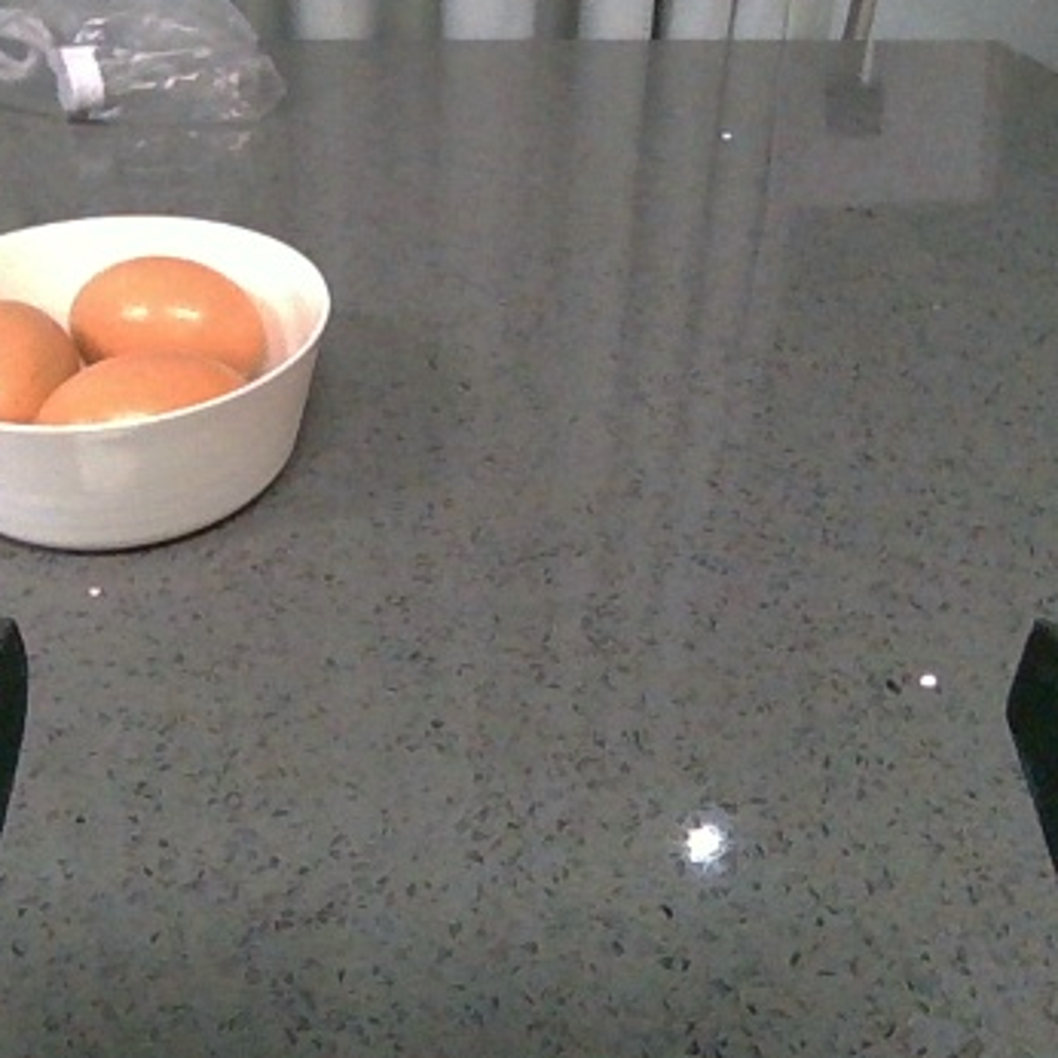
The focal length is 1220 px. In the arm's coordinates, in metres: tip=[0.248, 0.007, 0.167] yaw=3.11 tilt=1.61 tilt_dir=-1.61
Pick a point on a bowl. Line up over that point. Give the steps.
Bowl: at (129, 484)
Where the gripper would land: below the picture
Gap right in the picture ≈ -0.073 m
Gap up in the picture ≈ 0.168 m
Picture right, in the arm's axes = (cos(yaw), sin(yaw)) = (cos(3.11), sin(3.11)) = (-1.000, 0.032)
Picture up, in the arm's axes = (-sin(yaw), cos(yaw)) = (-0.032, -1.000)
Move = gap right × picture right + gap up × picture up = -0.073 × (-1.000, 0.032) + 0.168 × (-0.032, -1.000) = (0.068, -0.170) m
New position = tip + move = (0.248, 0.007) + (0.068, -0.170) = (0.316, -0.163) m
Distance to move = √(0.068² + (-0.170)²) = 0.183 m
Lined up to begin with (within 0.02 m)? 0.183 ≥ 0.02, so no
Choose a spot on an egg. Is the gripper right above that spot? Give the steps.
Egg: at (175, 307)
Where the gripper would land: below the picture
Gap right in the picture ≈ -0.072 m
Gap up in the picture ≈ 0.236 m
Picture right, in the arm's axes = (cos(yaw), sin(yaw)) = (cos(3.11), sin(3.11)) = (-1.000, 0.032)
Picture up, in the arm's axes = (-sin(yaw), cos(yaw)) = (-0.032, -1.000)
Move = gap right × picture right + gap up × picture up = -0.072 × (-1.000, 0.032) + 0.236 × (-0.032, -1.000) = (0.064, -0.238) m
New position = tip + move = (0.248, 0.007) + (0.064, -0.238) = (0.312, -0.231) m
Distance to move = √(0.064² + (-0.238)²) = 0.246 m
Lined up (within 0.02 m)? 0.246 ≥ 0.02, so no
